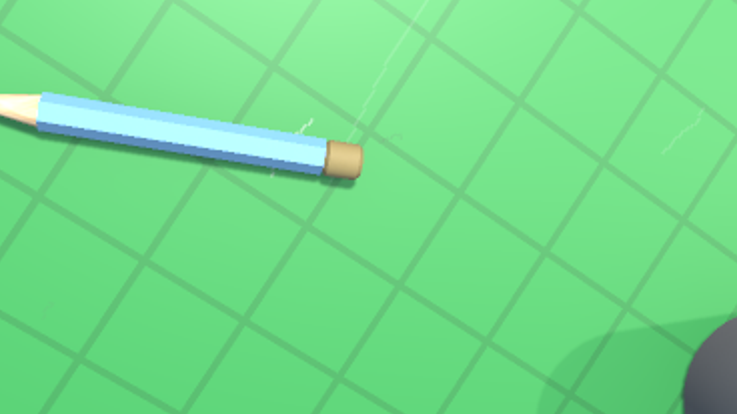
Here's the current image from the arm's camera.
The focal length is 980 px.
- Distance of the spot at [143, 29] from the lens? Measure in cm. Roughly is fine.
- around 23cm
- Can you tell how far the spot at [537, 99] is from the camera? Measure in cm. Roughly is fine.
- around 24cm
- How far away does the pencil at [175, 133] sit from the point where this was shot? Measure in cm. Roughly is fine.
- around 22cm
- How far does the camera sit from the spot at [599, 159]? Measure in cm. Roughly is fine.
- around 25cm
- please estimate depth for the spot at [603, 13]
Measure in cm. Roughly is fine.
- around 24cm
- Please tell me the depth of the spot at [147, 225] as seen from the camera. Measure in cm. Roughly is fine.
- around 23cm
